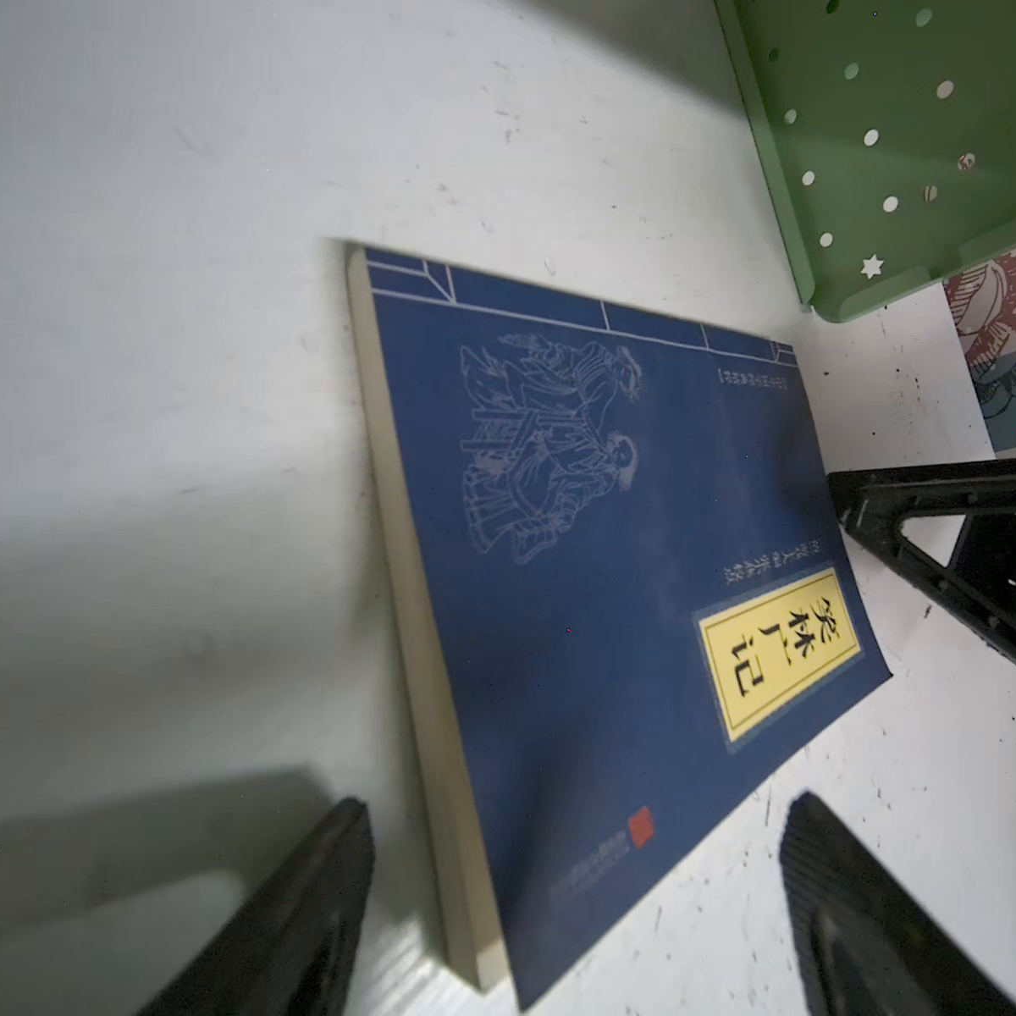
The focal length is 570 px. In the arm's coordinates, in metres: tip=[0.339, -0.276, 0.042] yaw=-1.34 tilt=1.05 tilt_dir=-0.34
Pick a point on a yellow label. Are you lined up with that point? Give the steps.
Yellow label: pixel (773, 643)
Where the gripper would land if lowered vertically: (527, 810)
Offset right in the picture ≈ 0.096 m
Offset up in the picture ≈ 0.035 m
Picture right, in the arm's axes = (cos(yaw), sin(yaw)) = (cos(-1.34), sin(-1.34)) = (0.229, -0.973)
Picture up, in the arm's axes = (-sin(yaw), cos(yaw)) = (0.973, 0.229)
Move = offset right * picture right + offset up * picture up = 0.096 * (0.229, -0.973) + 0.035 * (0.973, 0.229) = (0.056, -0.085) m
New position = tip + move = (0.339, -0.276) + (0.056, -0.085) = (0.395, -0.361) m
Length of the move = sqrt(0.056^2 + (-0.085)^2) = 0.102 m
Lined up (within 0.02 m)? 0.102 >= 0.02, so no
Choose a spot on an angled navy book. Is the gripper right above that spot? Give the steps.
Angled navy book: pixel (637, 632)
Where the gripper would land if lowered vertically: (527, 810)
Offset right in the picture ≈ 0.033 m
Offset up in the picture ≈ 0.032 m
Picture right, in the arm's axes = (cos(yaw), sin(yaw)) = (cos(-1.34), sin(-1.34)) = (0.229, -0.973)
Picture up, in the arm's axes = (-sin(yaw), cos(yaw)) = (0.973, 0.229)
Move = offset right * picture right + offset up * picture up = 0.033 * (0.229, -0.973) + 0.032 * (0.973, 0.229) = (0.039, -0.025) m
New position = tip + move = (0.339, -0.276) + (0.039, -0.025) = (0.378, -0.301) m
Length of the move = sqrt(0.039^2 + (-0.025)^2) = 0.046 m
Lined up (within 0.02 m)? 0.046 >= 0.02, so no
